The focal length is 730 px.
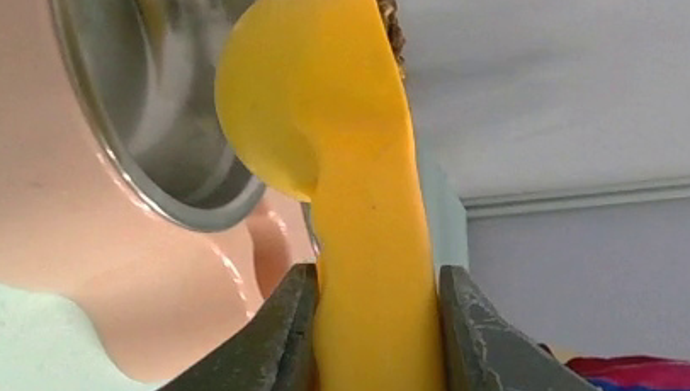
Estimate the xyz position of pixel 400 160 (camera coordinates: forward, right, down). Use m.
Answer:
(0.145, 0.011, -0.007)

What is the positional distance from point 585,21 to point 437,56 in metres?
0.142

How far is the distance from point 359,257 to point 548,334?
100.1 cm

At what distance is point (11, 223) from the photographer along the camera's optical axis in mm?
190

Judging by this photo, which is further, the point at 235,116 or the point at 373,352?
the point at 235,116

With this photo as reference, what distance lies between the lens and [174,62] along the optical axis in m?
0.266

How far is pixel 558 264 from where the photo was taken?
42.88 inches

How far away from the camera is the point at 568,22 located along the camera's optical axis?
65.3 cm

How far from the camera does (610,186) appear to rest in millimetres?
1071

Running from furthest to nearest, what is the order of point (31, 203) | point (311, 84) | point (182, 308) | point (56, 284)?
point (182, 308), point (56, 284), point (31, 203), point (311, 84)

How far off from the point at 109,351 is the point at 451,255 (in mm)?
700

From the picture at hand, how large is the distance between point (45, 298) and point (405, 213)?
5.78 inches

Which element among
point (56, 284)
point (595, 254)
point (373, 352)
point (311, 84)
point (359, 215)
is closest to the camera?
point (373, 352)

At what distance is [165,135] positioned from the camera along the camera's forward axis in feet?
0.856

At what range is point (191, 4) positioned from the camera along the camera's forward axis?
10.31 inches

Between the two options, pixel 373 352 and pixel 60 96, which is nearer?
pixel 373 352

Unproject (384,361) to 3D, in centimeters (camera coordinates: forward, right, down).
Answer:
(11.5, 0.7, 2.6)

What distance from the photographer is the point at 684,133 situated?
2.935 feet

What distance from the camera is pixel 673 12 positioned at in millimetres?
638

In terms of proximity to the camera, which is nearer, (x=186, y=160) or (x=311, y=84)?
(x=311, y=84)

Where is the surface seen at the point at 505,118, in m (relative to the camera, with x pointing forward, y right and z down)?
(0.844, 0.189, -0.091)

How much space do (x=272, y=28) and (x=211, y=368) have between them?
9.7cm

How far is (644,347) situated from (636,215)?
19.6cm
